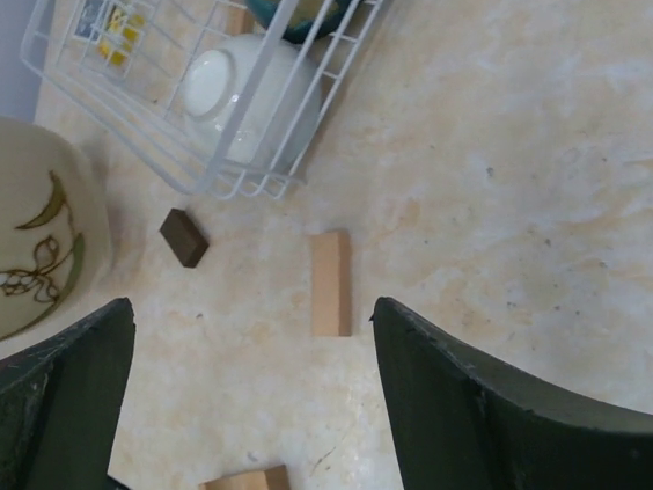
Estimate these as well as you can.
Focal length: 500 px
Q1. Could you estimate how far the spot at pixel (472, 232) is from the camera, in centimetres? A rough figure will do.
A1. Close to 33 centimetres.

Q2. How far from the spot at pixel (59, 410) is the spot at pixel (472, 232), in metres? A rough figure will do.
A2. 0.28 metres

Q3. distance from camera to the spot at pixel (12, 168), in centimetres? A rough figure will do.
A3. Close to 20 centimetres.

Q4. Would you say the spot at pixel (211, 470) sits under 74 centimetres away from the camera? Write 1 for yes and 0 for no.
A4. 1

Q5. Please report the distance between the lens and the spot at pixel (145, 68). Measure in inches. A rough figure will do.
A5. Somewhere near 23 inches.

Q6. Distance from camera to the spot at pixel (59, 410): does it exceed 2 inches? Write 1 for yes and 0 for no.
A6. 1

